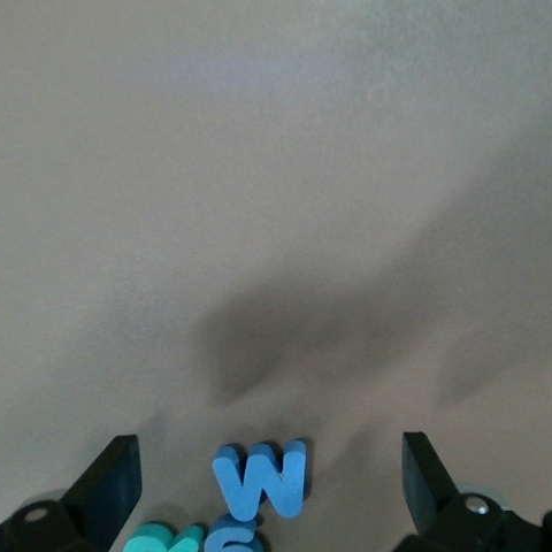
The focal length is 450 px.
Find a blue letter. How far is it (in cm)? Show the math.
Location: (242, 491)
Endpoints: (220, 484), (303, 478)
Span in the image = √((303 - 220)² + (484 - 478)²) = 83 px
Physical span ≈ 3.5 cm
Depth = focal length · physical span / span in the image = 450 · 3.5 / 83 = 19.0 cm
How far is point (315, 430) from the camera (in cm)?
18.6
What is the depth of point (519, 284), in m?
0.171
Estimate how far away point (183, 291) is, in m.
0.177
